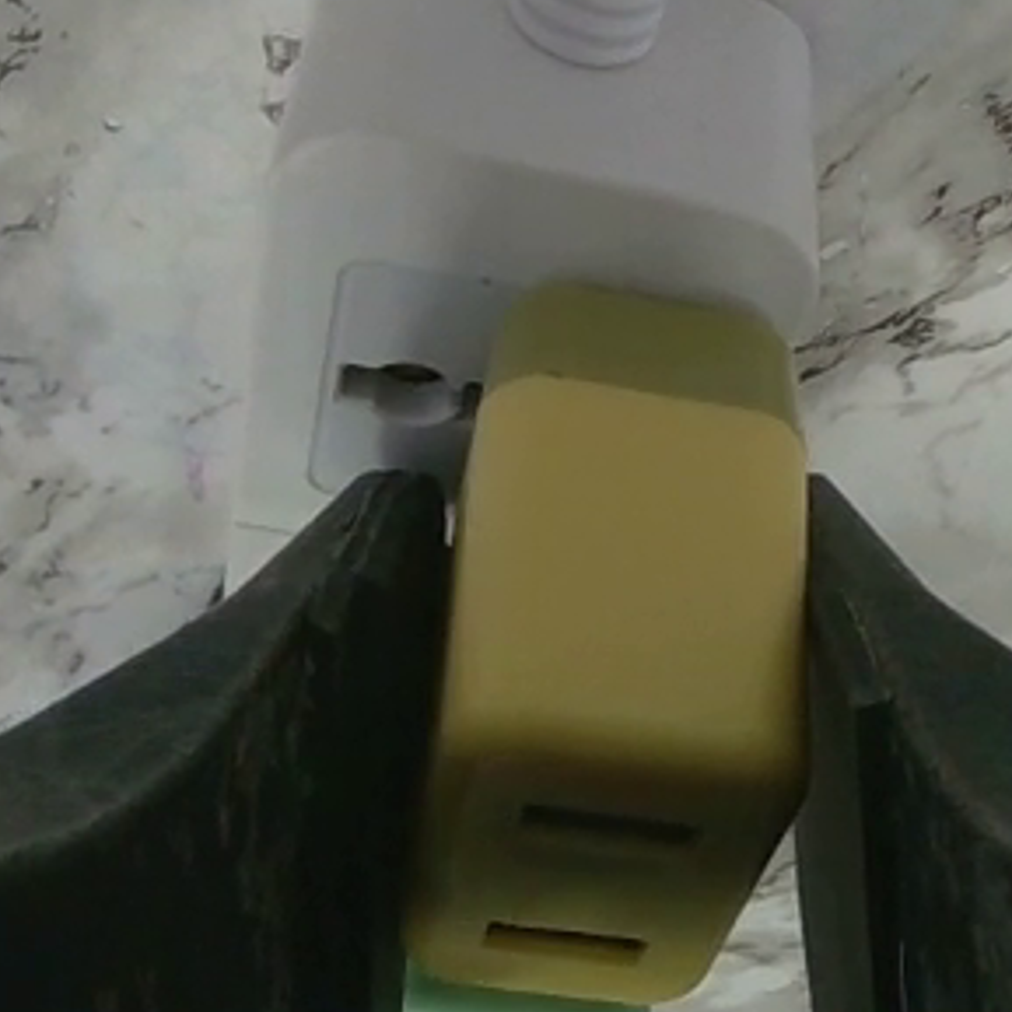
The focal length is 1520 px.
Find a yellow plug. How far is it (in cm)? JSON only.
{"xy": [614, 782], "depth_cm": 11.2}
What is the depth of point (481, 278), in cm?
13.6
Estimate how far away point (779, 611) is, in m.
0.119
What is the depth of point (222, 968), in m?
0.074
